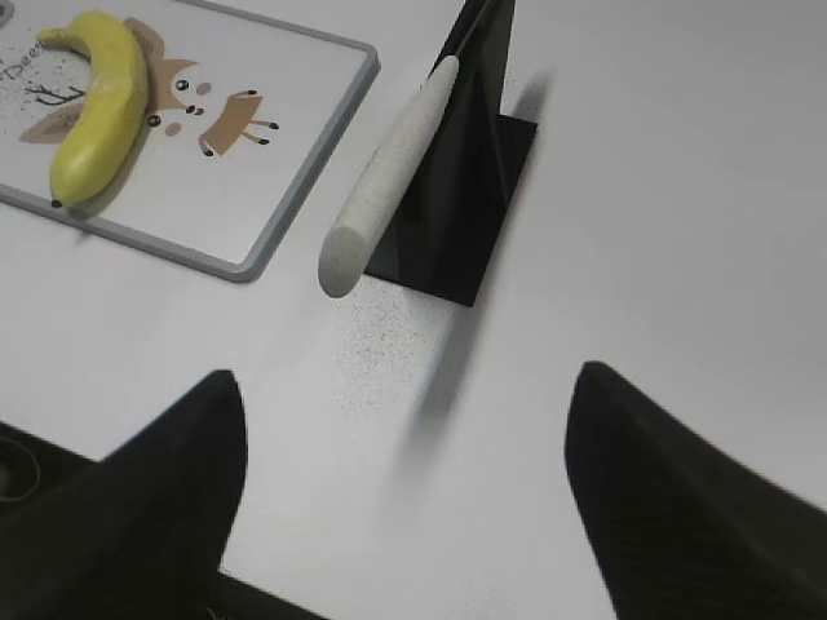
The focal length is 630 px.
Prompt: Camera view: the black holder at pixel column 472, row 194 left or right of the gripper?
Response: right

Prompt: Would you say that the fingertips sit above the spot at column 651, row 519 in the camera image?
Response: yes

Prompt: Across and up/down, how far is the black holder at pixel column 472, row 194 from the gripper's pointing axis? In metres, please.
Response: right by 0.047 m and down by 0.045 m

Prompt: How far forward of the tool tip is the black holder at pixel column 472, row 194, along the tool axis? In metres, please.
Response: approximately 0.304 m

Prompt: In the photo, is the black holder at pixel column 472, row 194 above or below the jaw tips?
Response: above

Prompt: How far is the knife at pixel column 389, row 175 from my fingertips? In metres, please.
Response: approximately 0.154 m

